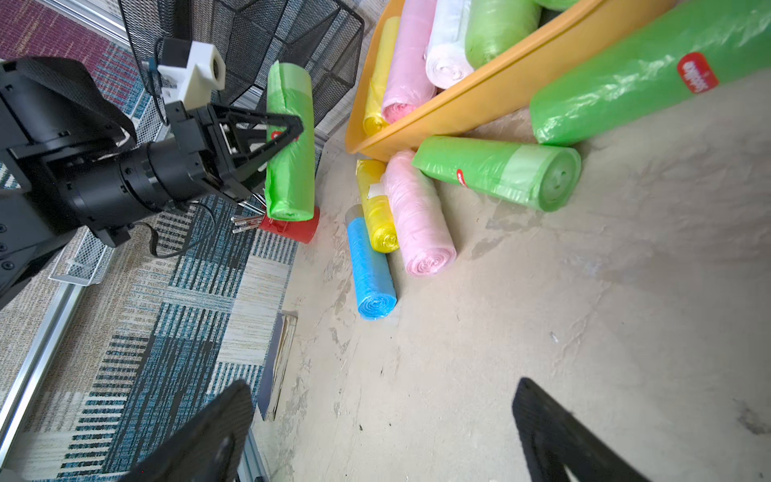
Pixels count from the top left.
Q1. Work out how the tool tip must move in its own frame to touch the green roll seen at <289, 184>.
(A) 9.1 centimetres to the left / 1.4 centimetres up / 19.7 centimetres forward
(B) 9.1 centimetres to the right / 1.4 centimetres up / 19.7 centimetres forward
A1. A

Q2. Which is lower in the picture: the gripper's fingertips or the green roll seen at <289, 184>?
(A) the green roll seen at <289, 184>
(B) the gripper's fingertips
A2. B

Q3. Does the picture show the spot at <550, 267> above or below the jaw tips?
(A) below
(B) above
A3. B

